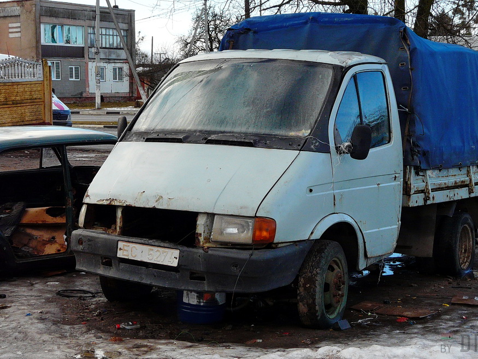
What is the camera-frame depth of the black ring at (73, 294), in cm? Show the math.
Edges: (56, 293), (95, 293)
Real span across the view: about 34.7 cm
Span in pixels = 95 - 56 = 39 px
Focal length: about 770 px
Depth = focal length * real span / span in pixels = 770 * 34.7 / 39 = 685.1 cm
